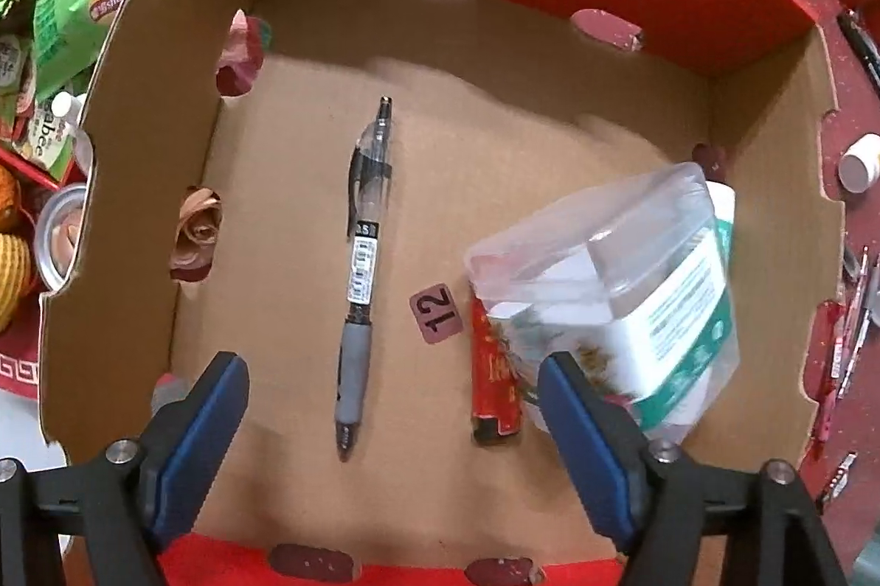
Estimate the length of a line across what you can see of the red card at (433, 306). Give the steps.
Physical size ≈ 2.1 cm
Edges: (426, 288), (446, 338)
Apparent size = √((446 - 426)² + (338 - 288)²) = 54 px
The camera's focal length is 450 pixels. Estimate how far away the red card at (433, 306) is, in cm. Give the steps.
Distance = focal length · physical size / apparent size = 450 · 2.1 / 54 = 17.5 cm
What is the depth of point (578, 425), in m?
0.084
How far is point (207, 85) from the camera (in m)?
0.152
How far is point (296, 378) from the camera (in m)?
0.169
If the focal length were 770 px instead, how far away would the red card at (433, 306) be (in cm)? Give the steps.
Distance = focal length · physical size / apparent size = 770 · 2.1 / 54 = 29.9 cm
